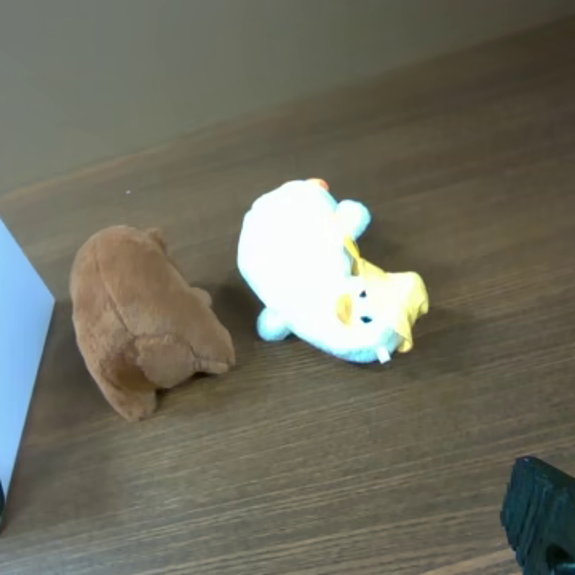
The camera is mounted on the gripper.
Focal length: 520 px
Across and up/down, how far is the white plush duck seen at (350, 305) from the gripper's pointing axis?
right by 46 mm; down by 54 mm

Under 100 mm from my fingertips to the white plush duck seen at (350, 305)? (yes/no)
no

